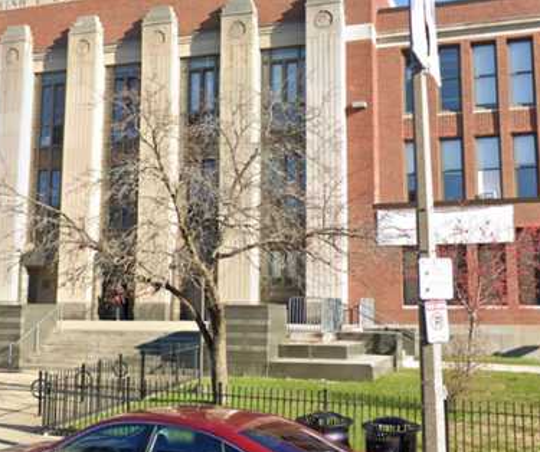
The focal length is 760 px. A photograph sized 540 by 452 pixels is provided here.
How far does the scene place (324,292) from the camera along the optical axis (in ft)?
99.3

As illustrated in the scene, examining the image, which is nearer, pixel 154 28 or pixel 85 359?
pixel 85 359

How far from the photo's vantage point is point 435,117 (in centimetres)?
3312

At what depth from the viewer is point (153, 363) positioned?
71.8 ft

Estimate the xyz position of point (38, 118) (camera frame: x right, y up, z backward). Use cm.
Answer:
(-1162, 538, -3732)

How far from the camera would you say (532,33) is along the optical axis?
32.0 m

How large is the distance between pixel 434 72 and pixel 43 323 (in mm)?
20065

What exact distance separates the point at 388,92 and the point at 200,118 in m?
14.9

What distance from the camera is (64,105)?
121 ft

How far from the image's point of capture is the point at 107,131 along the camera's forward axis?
35500 mm

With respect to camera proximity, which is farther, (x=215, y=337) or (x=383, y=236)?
(x=383, y=236)

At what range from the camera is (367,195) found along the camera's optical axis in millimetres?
31625

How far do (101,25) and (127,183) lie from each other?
898 inches

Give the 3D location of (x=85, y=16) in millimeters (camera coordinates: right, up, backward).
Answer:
(-9048, 10293, -36414)

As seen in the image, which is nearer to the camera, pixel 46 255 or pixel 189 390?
pixel 189 390

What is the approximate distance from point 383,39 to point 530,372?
16.5 metres

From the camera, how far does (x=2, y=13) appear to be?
38.6 m

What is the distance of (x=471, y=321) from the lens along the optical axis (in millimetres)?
18926

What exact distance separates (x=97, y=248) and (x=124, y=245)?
1.40m

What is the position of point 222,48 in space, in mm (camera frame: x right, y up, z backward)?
(-2111, 7910, -33357)

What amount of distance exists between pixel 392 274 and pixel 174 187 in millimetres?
17415

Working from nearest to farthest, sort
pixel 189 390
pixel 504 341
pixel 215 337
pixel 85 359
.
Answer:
pixel 215 337
pixel 189 390
pixel 85 359
pixel 504 341

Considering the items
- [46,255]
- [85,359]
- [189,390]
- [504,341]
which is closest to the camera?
[189,390]
